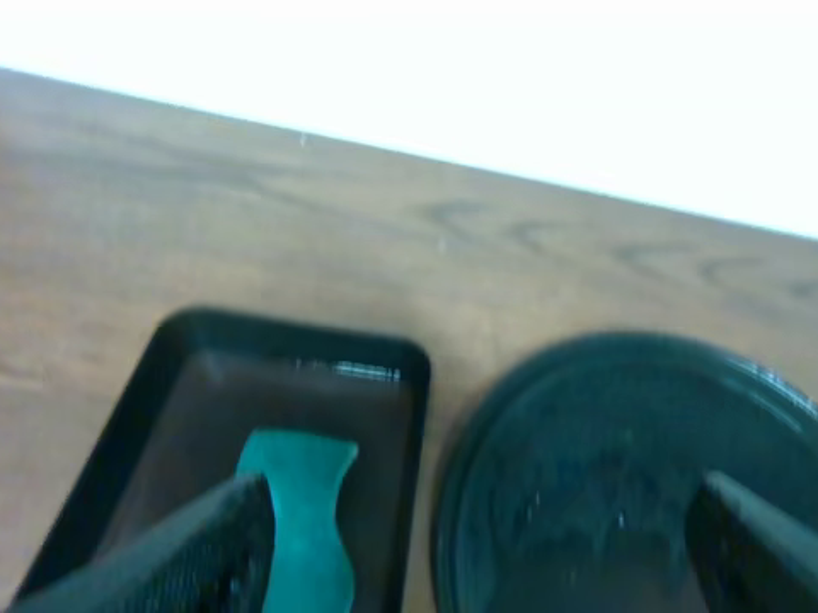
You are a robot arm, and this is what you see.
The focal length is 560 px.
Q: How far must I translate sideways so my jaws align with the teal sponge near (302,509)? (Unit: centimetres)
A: 10.6 left
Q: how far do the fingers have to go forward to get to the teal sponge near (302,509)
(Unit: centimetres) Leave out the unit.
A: 16.6
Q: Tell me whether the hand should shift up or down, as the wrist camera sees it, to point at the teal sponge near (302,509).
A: down
